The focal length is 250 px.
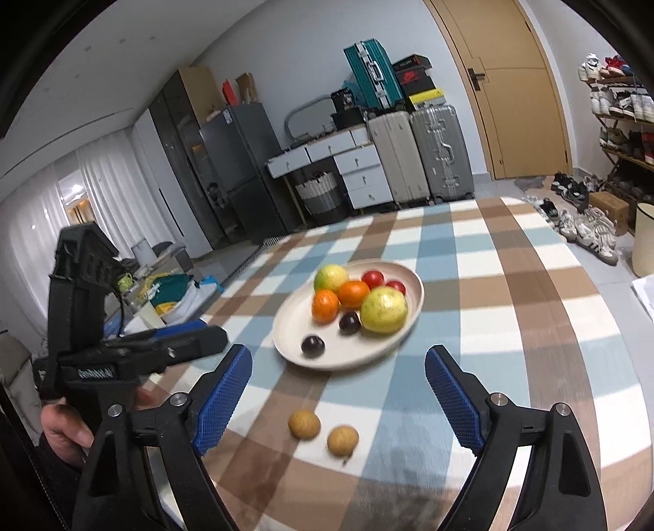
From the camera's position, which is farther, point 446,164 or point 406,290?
point 446,164

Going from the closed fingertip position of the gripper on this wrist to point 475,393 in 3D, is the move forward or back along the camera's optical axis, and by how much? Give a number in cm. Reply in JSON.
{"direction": "back", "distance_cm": 5.5}

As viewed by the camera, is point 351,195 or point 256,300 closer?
point 256,300

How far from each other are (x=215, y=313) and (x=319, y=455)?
400 millimetres

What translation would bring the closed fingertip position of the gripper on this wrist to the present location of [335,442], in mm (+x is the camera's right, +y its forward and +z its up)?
(-4, 37, -86)

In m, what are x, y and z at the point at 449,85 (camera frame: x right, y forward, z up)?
(0.935, 1.481, 1.681)

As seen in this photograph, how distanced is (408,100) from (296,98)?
1.151 meters

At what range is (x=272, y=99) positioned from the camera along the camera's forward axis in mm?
2010

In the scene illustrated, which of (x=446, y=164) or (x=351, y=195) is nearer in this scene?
(x=446, y=164)

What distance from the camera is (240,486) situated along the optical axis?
0.162 metres

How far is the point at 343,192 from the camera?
2124 millimetres

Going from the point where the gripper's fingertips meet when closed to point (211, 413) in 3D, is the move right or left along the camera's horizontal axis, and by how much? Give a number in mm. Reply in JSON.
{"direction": "left", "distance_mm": 45}

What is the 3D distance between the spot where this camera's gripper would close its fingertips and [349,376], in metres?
0.131

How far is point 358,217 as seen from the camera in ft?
6.932

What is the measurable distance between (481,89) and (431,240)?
83.17 inches

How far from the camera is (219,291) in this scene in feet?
2.990

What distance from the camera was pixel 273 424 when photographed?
22.0cm

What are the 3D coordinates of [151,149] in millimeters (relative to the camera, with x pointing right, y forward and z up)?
(-2550, 2325, 1816)

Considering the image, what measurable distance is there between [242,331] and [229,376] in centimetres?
32.8

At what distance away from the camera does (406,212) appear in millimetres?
578

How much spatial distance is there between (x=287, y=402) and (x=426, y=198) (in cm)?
184.9

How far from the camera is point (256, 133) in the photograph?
79.00 inches

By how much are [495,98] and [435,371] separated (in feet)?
7.989

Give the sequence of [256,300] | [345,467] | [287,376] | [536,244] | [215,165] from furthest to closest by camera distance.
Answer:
1. [215,165]
2. [256,300]
3. [536,244]
4. [287,376]
5. [345,467]

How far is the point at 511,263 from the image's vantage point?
29.0 cm

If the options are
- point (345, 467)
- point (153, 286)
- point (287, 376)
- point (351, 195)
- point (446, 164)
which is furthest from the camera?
point (351, 195)

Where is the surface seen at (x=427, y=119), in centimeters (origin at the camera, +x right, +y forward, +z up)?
(60.5, 137.7, 111.9)
